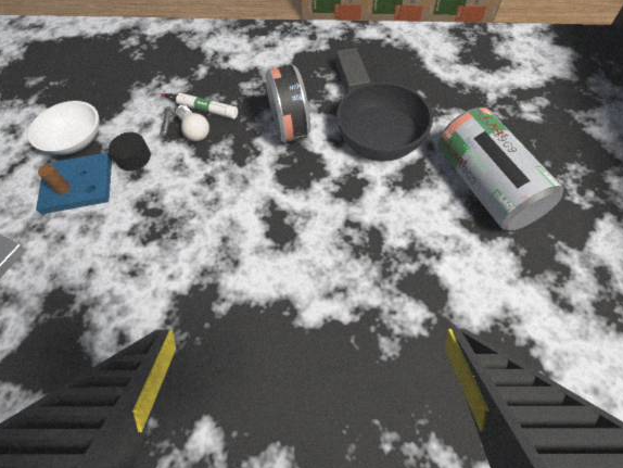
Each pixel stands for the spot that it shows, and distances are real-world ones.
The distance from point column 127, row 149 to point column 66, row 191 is 8.1 centimeters.
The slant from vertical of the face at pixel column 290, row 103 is 43°.
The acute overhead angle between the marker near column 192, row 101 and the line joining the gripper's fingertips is 21°.
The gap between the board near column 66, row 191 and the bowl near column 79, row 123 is 0.7 centimeters.
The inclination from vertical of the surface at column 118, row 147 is 90°.
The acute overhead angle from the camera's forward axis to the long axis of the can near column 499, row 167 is 20°.
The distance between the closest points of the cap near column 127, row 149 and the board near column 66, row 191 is 0.6 centimeters.
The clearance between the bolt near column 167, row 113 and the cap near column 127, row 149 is 2.1 centimeters.
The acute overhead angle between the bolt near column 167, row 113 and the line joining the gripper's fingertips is 89°.
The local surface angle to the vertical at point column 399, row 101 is 22°.
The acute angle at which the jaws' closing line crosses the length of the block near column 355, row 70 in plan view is 79°.
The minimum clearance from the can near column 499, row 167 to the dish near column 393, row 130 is 1.3 centimeters.
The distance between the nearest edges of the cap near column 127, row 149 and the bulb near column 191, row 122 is 4.5 centimeters.
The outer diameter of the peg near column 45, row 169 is 1.7 centimeters.
